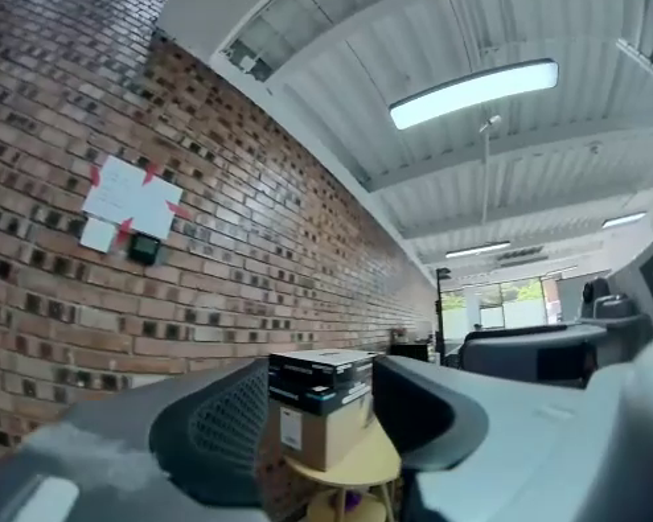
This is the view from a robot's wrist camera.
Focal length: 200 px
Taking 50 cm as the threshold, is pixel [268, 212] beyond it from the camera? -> Yes.
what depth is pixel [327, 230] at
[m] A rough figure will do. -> Roughly 1.38 m.
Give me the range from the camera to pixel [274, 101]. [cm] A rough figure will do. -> Roughly 113 cm.
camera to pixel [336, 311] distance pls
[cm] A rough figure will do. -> Roughly 131 cm.
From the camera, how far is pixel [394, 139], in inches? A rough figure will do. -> Roughly 67 in.
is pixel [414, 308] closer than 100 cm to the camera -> No.
